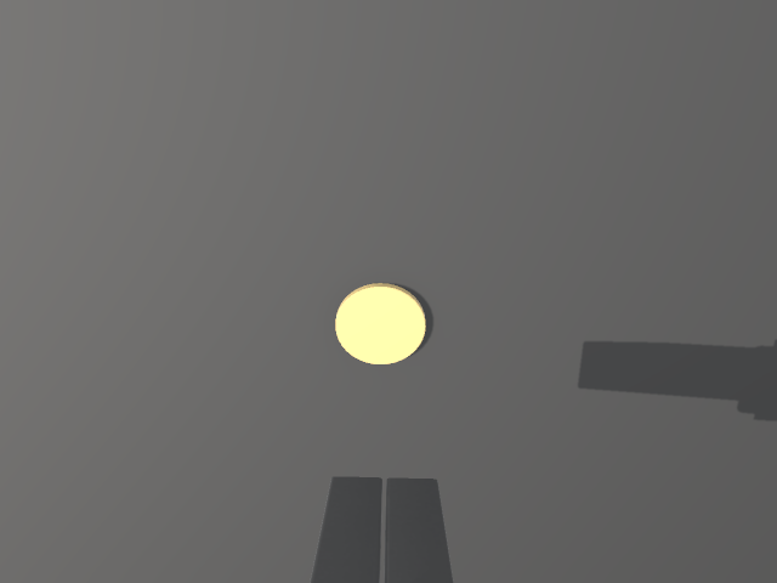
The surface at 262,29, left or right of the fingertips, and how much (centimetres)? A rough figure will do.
2 centimetres left to line up with the surface at 262,29.
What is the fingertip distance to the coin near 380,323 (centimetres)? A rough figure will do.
About 5 centimetres straight-line.
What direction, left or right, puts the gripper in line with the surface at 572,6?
From what I can see, right.
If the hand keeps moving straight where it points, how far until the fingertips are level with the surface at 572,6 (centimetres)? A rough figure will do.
5 centimetres more.
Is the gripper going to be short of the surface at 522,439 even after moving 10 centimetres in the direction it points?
nope
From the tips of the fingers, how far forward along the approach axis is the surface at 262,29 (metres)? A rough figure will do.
Approx. 0.05 metres.
